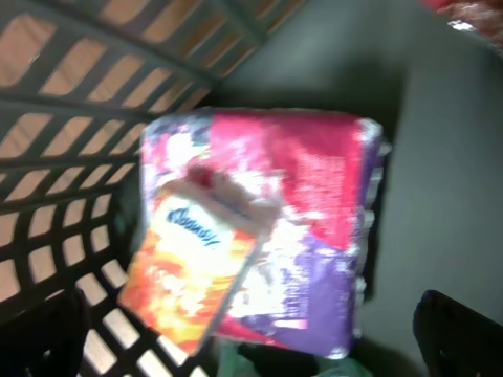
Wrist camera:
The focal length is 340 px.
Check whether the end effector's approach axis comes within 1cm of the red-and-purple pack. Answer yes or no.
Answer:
No
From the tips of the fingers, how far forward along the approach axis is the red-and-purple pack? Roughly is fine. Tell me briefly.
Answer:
8cm more.
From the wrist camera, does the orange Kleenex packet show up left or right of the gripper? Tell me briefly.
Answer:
Left for the orange Kleenex packet.
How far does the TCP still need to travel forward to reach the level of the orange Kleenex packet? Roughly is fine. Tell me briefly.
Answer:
The orange Kleenex packet is 6cm ahead.
